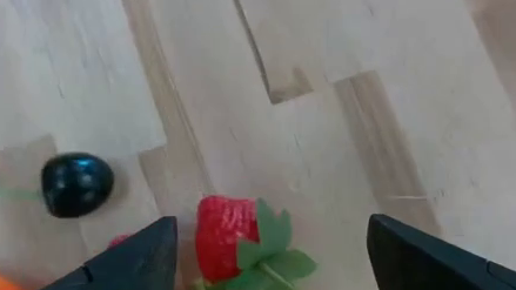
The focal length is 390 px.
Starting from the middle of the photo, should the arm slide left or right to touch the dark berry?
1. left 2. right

1

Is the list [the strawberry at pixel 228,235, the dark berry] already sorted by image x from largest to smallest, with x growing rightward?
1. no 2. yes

2

